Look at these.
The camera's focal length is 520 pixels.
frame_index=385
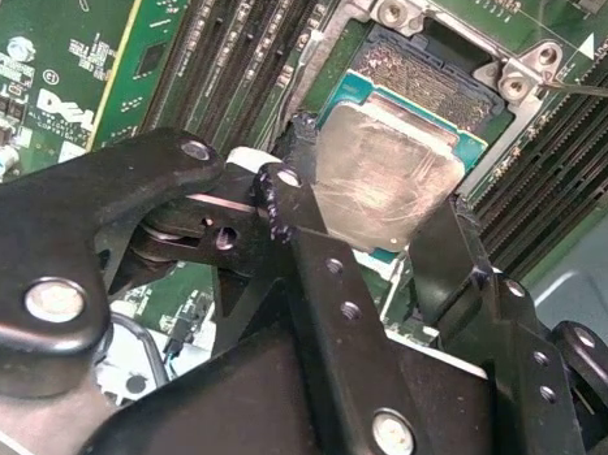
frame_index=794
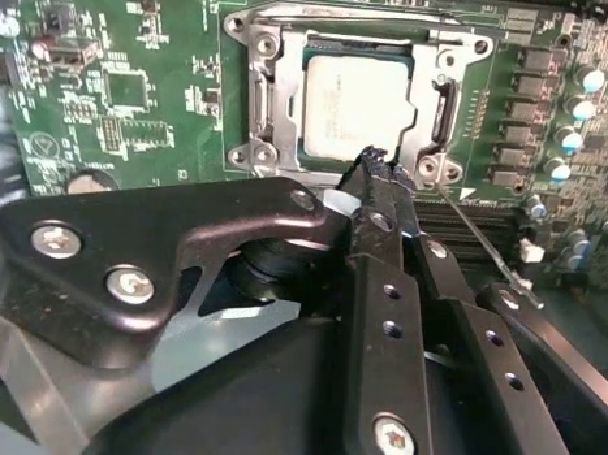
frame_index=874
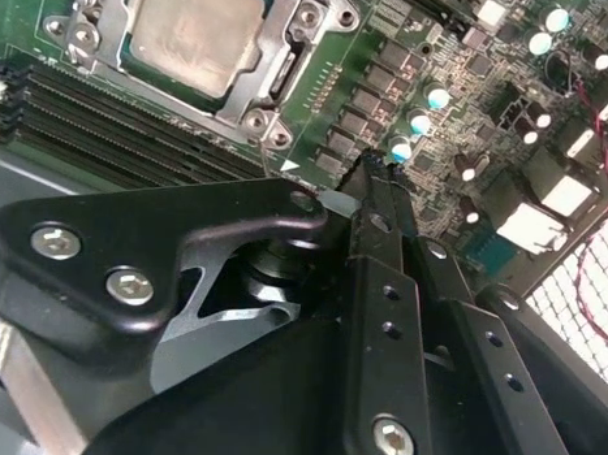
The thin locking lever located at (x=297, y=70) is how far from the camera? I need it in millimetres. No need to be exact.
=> 194 millimetres.
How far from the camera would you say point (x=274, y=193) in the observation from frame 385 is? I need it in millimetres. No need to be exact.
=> 105 millimetres.
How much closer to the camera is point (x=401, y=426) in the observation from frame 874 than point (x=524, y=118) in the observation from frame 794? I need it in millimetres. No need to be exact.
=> 140 millimetres.
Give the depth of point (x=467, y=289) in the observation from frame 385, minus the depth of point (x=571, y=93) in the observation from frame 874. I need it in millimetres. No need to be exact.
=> -59 millimetres.
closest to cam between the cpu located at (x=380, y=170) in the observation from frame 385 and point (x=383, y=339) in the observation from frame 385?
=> Point (x=383, y=339) in the observation from frame 385.
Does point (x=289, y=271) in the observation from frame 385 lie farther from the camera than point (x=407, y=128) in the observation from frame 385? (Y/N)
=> N.
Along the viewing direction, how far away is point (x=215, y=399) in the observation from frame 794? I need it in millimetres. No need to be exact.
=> 66 millimetres.
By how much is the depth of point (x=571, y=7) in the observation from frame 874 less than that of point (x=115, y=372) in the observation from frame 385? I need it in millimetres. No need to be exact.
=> 108 millimetres.
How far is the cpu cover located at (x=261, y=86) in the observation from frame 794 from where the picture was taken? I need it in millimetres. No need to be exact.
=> 201 millimetres.
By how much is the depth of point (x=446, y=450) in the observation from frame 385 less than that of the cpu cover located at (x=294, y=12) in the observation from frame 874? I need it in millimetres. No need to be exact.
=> 109 millimetres.
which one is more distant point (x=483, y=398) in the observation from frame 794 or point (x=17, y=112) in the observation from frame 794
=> Point (x=17, y=112) in the observation from frame 794.
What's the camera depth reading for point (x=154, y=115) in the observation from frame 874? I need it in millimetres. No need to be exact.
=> 216 millimetres.
